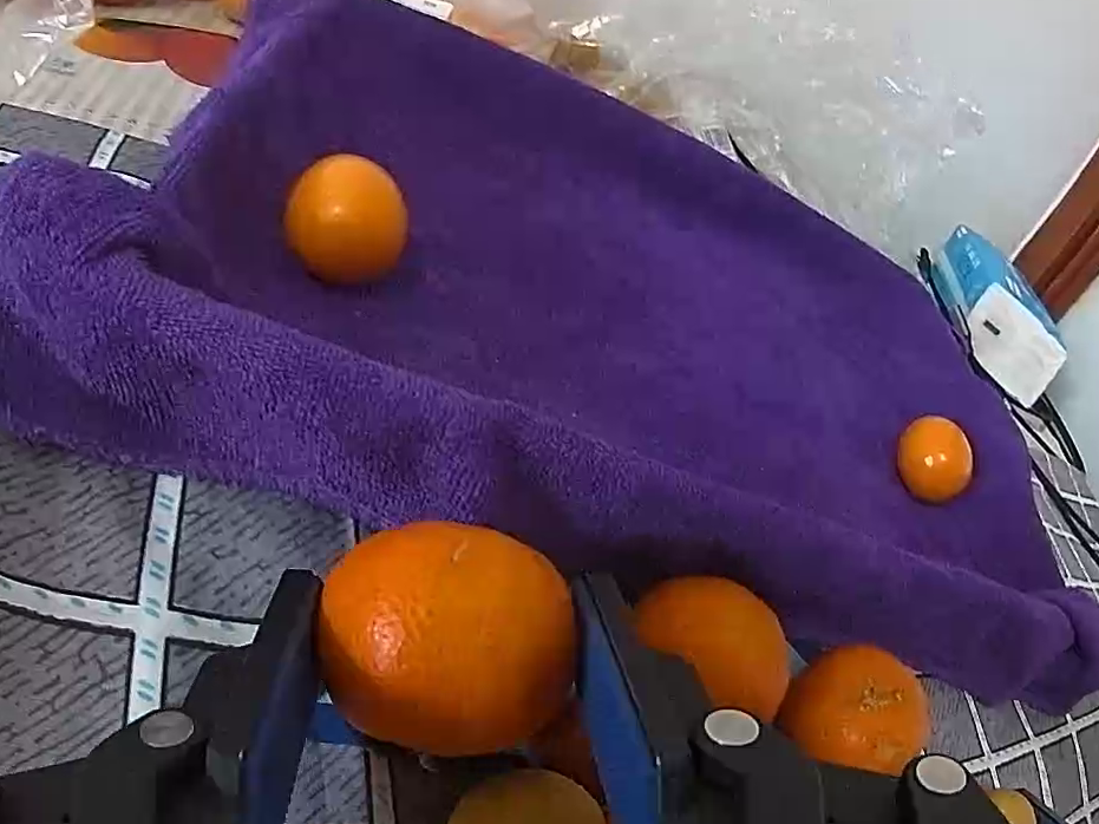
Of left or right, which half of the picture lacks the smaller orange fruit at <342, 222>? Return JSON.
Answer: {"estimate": "right"}
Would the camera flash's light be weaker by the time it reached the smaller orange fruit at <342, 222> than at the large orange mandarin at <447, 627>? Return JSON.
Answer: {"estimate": "yes"}
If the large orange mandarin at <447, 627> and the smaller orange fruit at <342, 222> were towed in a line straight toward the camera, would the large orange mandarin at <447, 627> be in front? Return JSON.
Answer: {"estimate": "yes"}
